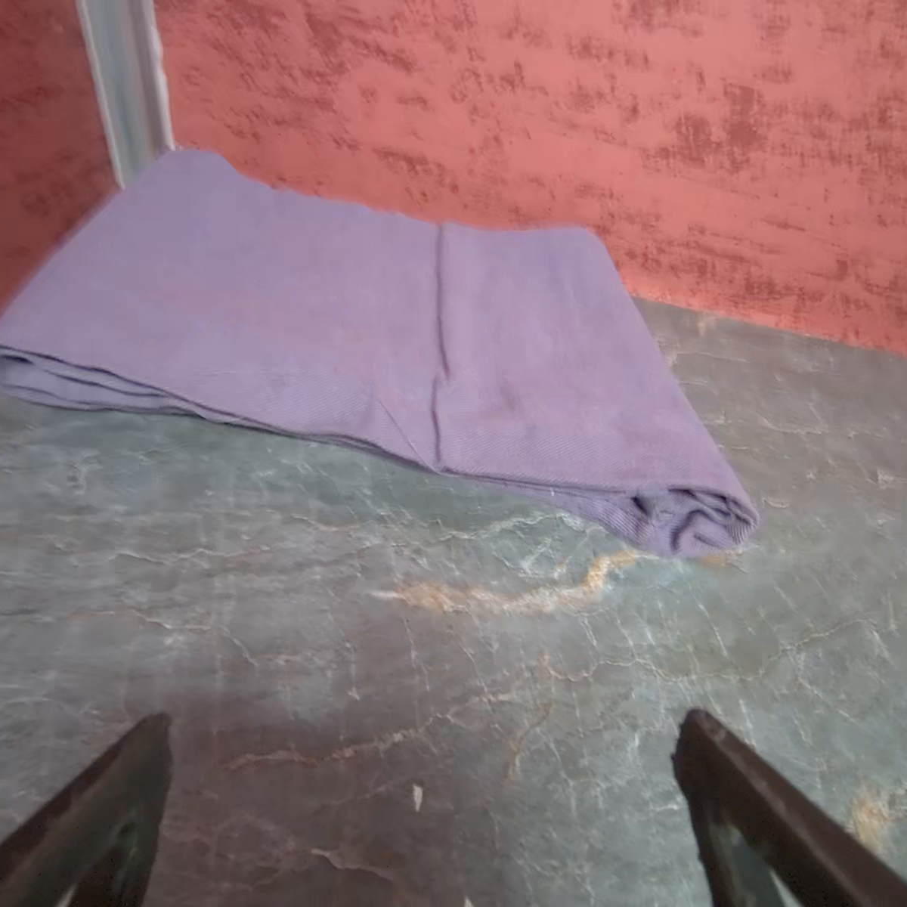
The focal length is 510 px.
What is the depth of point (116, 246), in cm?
26.2
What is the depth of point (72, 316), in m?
0.21
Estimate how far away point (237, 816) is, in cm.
14.5
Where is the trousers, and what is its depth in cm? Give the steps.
Location: (332, 330)
Opposite edges: (54, 253), (691, 409)
Size in the image = sqrt((691 - 54)^2 + (409 - 253)^2) = 656 px
True size: about 32.8 cm
Depth = focal length * true size / size in the image = 510 * 32.8 / 656 = 25.5 cm
